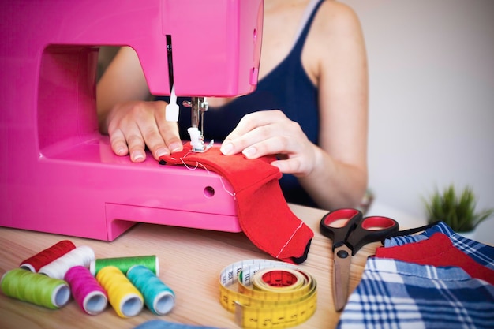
will need to grip the scissors at pixel (351, 242), how wide is it
I need it in cm.
Answer: About 6.0 cm
Depth estimate for the white thread spool at pixel (69, 262), please. I need it in cm.
Answer: About 58.4 cm
If you measured the green thread spool at pixel (125, 263) with a tape, what would you get along its longest side, in cm?
Answer: About 5.8 cm
What is the true 3D distance from the green thread spool at pixel (125, 263) to the red thread spool at pixel (47, 256), in cm?
Answer: About 7.3 cm
Along the viewing direction, how far away is the green thread spool at pixel (125, 263), in cm?
Answer: About 57.8 cm
